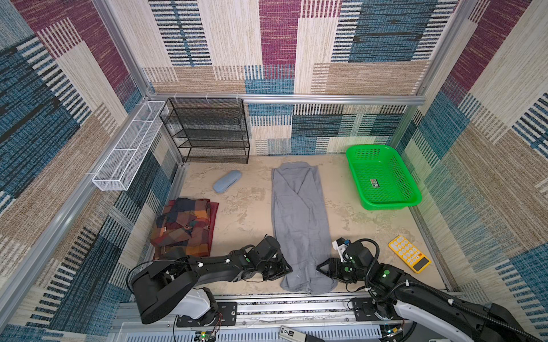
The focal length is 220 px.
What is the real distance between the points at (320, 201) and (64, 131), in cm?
93.1
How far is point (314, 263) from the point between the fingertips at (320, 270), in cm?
3.3
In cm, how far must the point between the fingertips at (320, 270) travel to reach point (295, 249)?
12.4
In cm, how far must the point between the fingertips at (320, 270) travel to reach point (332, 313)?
14.2
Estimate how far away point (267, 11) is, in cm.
73.2
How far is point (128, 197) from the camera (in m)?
0.833
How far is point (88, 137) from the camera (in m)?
0.659
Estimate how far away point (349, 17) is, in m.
0.752
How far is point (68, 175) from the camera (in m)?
0.593
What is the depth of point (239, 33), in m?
0.778
